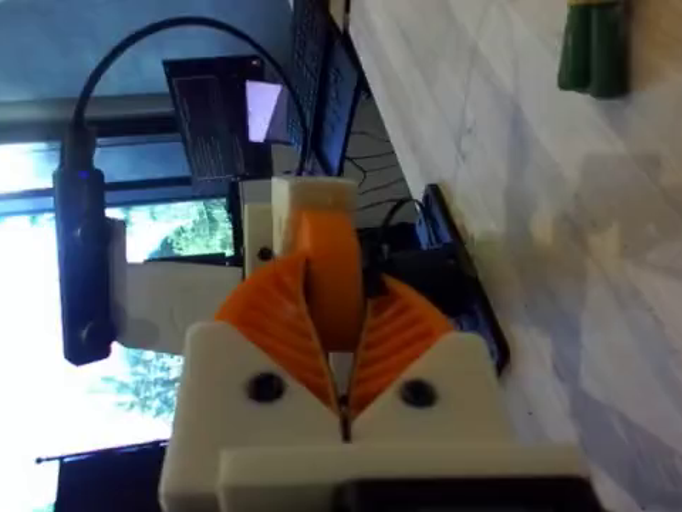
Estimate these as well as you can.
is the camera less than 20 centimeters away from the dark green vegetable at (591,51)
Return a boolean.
False
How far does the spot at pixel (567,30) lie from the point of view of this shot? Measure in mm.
258 millimeters
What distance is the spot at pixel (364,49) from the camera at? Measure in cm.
75.6 centimeters
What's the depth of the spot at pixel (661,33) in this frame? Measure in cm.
23.2 centimeters
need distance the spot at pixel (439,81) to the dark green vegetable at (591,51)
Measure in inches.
9.8 inches
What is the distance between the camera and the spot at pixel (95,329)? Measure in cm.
32.3 centimeters
